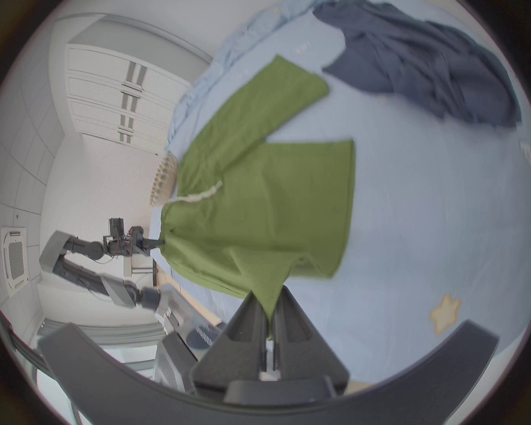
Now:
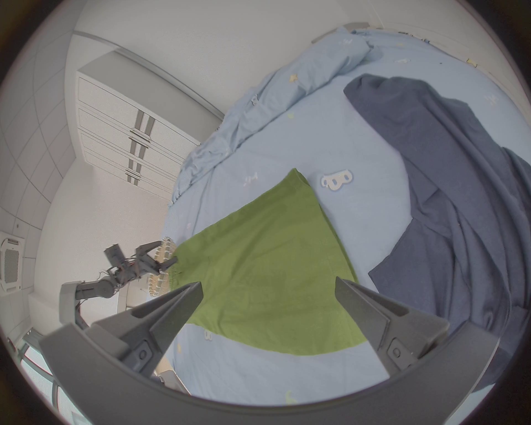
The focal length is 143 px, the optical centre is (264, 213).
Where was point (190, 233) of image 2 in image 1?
[189, 141]
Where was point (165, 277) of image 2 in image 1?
[165, 178]
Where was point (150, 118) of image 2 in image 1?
[142, 67]
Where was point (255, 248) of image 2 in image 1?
[245, 100]
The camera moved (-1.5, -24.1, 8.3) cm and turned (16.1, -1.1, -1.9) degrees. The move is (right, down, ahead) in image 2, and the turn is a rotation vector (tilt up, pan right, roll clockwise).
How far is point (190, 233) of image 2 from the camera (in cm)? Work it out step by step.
In image 1: (189, 141)
Lens distortion: too large to triangulate
Depth by eye: about 53.5 cm
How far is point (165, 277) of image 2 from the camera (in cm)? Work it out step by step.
In image 1: (165, 178)
Lens distortion: too large to triangulate
Depth by eye: about 42.7 cm
